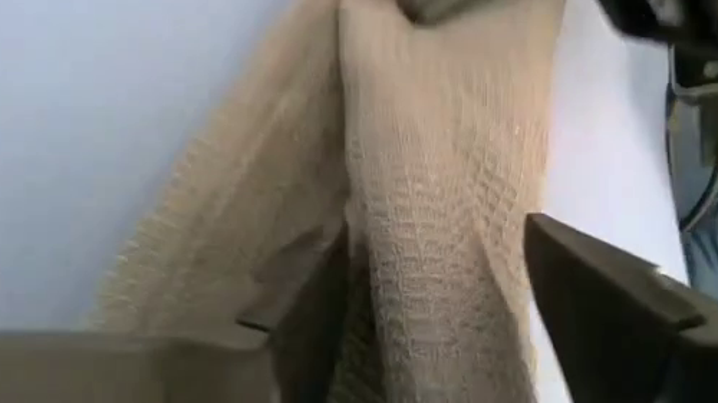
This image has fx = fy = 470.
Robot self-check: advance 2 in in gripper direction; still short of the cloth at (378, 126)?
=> no
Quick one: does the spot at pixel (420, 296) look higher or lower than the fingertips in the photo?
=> In the photo, the spot at pixel (420, 296) appears lower than the fingertips.
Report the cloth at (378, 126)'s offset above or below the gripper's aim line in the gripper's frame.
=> You'd move 0.9 in up.
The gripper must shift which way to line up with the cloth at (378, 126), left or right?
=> Confirmed: left.
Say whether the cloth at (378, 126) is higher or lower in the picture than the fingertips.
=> The cloth at (378, 126) is higher in the picture.
